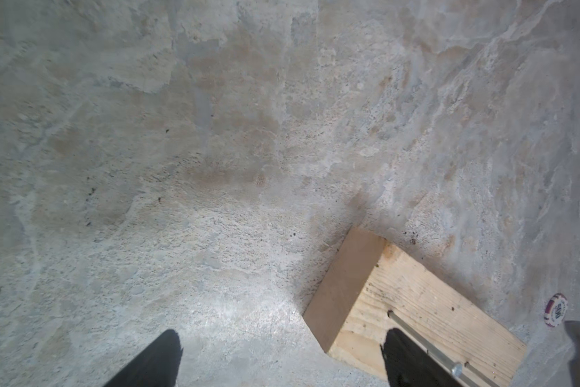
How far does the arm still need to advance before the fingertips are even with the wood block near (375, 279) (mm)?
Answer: 48 millimetres
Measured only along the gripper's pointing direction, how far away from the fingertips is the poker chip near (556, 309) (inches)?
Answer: 5.5 inches
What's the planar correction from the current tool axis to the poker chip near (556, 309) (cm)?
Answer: right 33.7 centimetres, then down 14.9 centimetres
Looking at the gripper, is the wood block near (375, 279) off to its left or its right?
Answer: right
